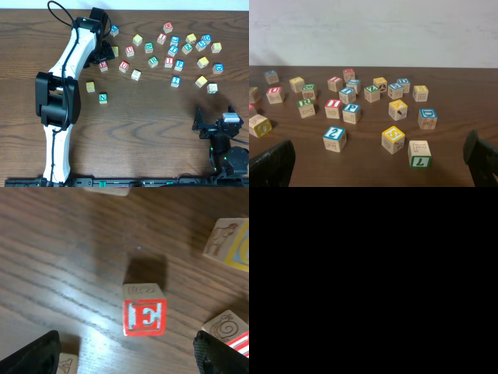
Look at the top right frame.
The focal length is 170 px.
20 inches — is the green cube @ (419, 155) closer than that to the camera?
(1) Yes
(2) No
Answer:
(1)
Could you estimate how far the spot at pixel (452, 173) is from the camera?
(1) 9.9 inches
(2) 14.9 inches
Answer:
(1)
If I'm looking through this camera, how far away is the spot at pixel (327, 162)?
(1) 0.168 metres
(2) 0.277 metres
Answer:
(2)
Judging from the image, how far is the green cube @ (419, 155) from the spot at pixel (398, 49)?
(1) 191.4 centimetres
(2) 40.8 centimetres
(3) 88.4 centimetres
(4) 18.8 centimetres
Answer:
(2)
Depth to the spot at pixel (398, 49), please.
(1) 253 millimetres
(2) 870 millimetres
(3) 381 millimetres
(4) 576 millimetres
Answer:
(4)
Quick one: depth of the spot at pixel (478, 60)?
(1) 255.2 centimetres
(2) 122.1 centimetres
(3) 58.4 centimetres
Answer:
(3)
